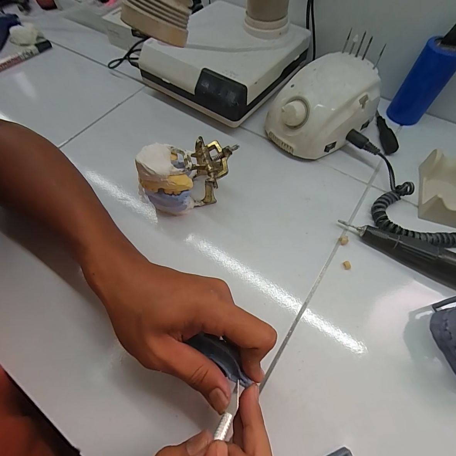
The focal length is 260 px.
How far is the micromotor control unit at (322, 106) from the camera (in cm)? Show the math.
Edges: (278, 146), (372, 63)
Actual span ≈ 17.4 cm
Span in the image = √((372 - 278)² + (146 - 63)²) = 125 px
Depth = focal length · actual span / span in the image = 260 · 17.4 / 125 = 36.2 cm
